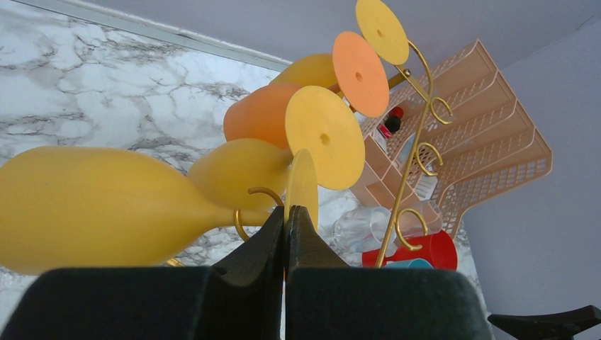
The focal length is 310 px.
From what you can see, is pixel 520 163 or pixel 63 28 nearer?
pixel 63 28

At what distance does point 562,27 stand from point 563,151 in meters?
0.298

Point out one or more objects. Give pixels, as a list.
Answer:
- gold hook [238, 222]

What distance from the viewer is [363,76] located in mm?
261

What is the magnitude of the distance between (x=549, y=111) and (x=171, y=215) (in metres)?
0.963

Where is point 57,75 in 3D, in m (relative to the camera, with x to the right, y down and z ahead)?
(-0.352, -0.141, 0.435)

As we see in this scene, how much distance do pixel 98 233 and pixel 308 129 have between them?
136 mm

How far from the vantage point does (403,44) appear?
0.317m

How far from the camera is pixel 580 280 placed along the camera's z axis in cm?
72.8

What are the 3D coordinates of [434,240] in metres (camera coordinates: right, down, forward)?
(0.235, 0.120, 0.547)

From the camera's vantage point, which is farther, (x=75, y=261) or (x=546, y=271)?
(x=546, y=271)

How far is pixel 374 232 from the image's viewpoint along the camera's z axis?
475 millimetres

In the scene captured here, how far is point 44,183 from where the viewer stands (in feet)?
0.506

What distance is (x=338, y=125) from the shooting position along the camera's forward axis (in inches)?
9.02

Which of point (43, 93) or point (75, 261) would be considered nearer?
point (75, 261)

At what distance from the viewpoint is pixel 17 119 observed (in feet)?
1.294

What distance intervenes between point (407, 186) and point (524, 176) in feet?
0.945

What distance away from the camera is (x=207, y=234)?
1.595ft
